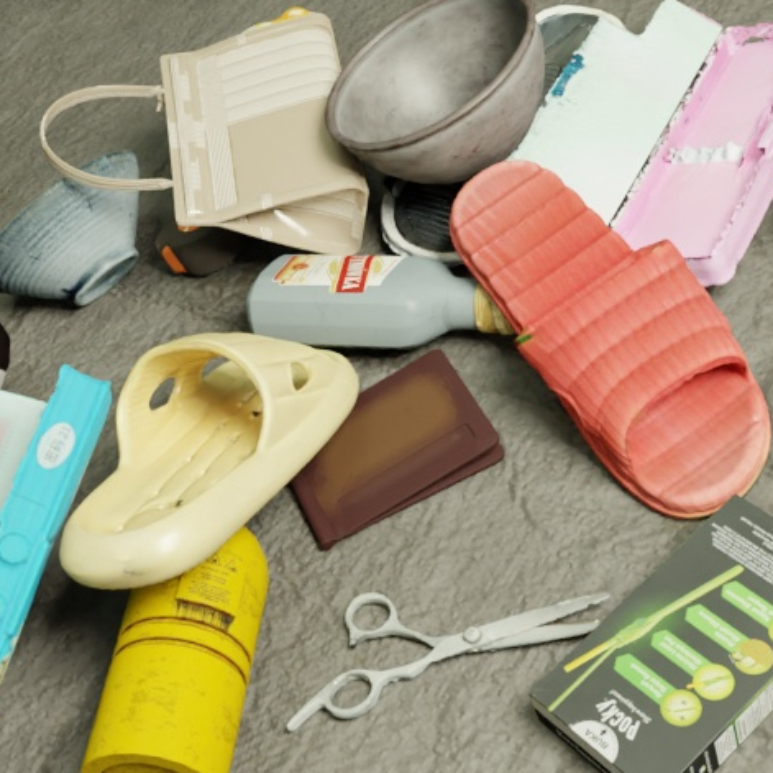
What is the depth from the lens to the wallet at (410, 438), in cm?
86.1
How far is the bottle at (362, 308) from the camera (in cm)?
91.4
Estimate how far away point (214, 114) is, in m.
0.946
